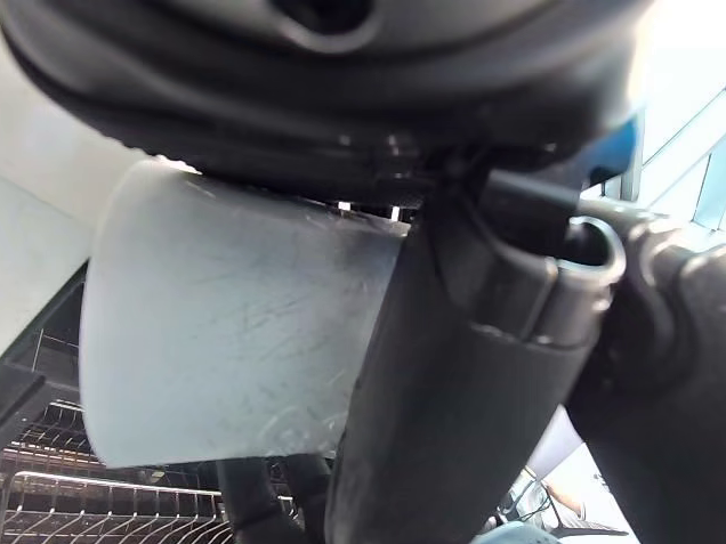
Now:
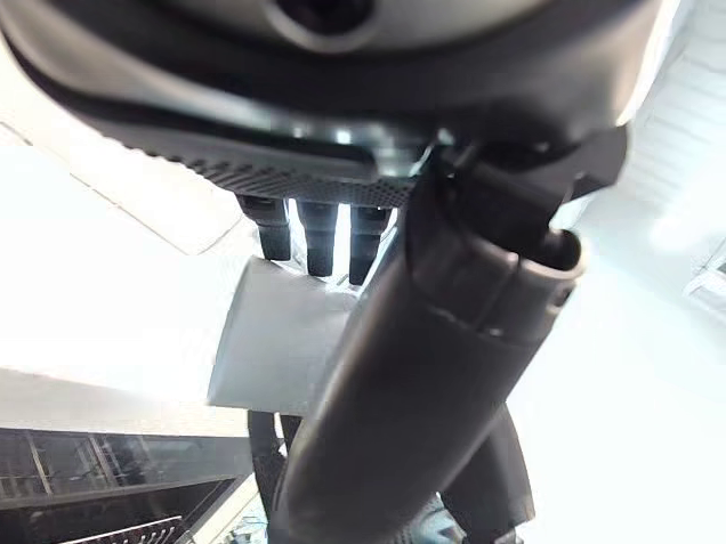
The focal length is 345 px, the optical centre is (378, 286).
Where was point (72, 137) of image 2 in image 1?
hidden
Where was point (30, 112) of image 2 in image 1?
hidden
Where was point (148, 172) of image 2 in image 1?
hidden
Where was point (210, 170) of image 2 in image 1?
on the gripper
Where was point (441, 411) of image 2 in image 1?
on the gripper
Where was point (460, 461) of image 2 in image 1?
on the gripper
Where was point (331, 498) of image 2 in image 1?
on the gripper
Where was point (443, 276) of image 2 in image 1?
on the gripper
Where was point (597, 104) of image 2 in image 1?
on the gripper
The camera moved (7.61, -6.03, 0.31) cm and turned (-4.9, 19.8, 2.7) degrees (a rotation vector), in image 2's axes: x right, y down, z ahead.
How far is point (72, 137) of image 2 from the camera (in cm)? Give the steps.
Same point in image 1: hidden, so can't triangulate
Depth by eye ≈ 60.7 cm
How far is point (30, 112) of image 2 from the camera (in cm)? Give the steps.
Same point in image 1: hidden, so can't triangulate
Depth by eye ≈ 54.9 cm
